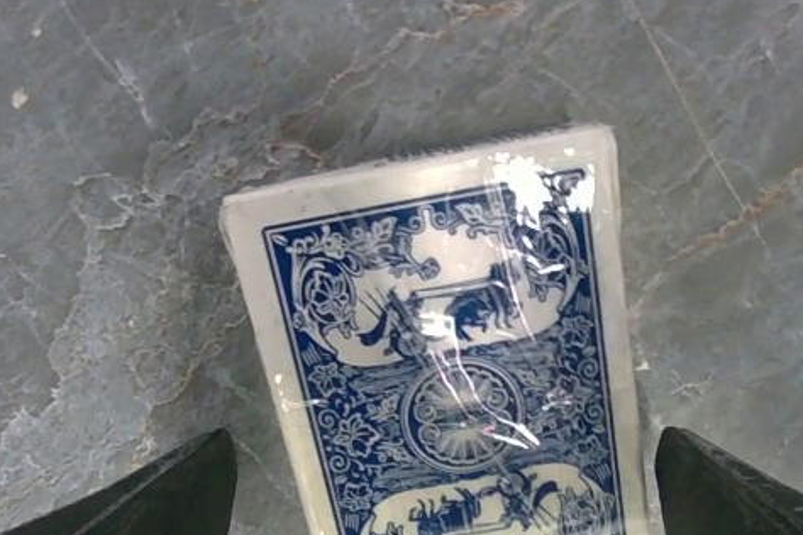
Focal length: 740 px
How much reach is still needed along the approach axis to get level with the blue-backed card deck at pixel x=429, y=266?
About 1.1 centimeters, forward only.
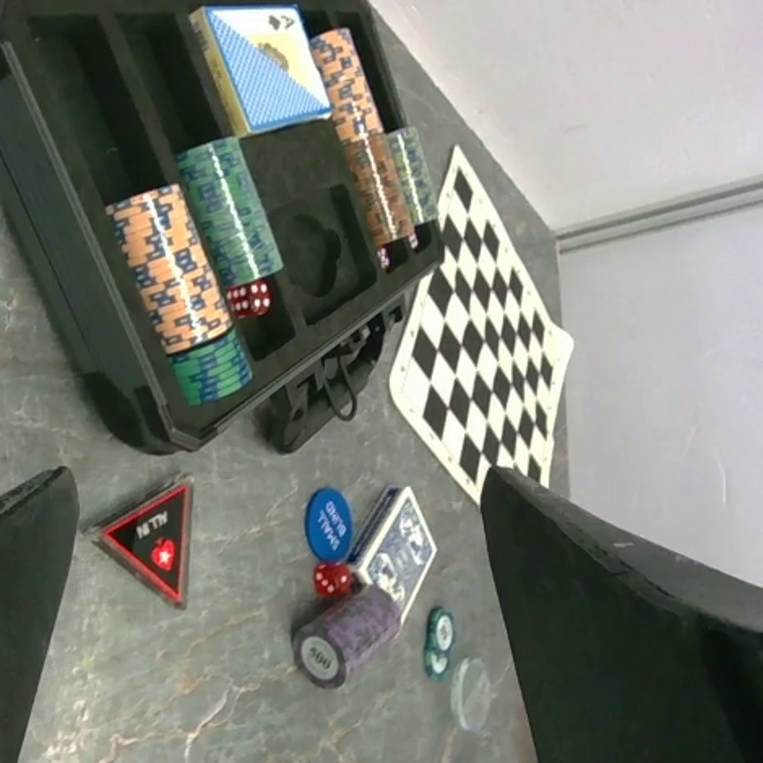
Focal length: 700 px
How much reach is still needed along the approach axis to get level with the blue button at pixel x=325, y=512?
About 15.4 centimeters, forward only.
